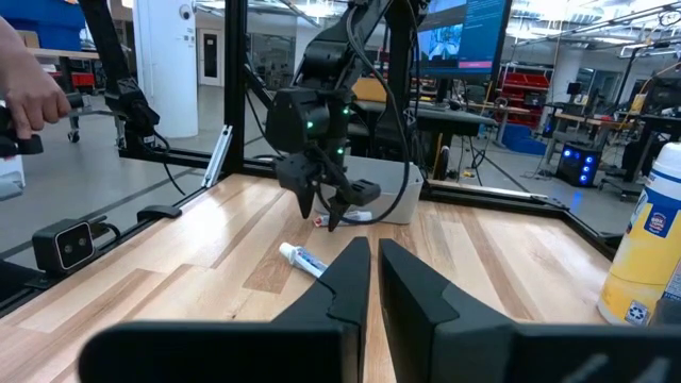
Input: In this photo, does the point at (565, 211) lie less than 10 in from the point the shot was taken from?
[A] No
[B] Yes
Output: A
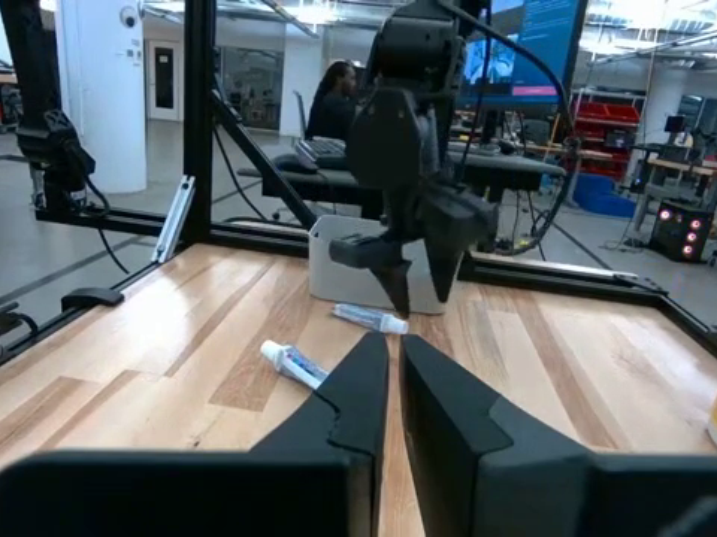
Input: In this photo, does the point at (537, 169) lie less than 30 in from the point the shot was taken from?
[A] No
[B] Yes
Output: A
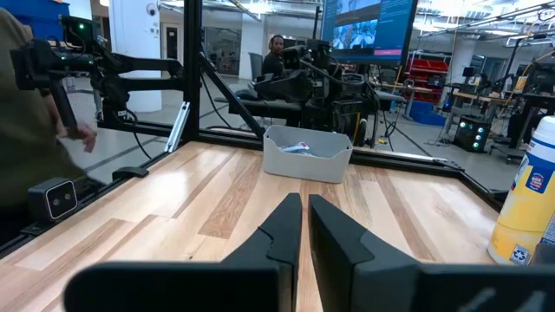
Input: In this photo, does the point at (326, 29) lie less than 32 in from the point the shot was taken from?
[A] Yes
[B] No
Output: B
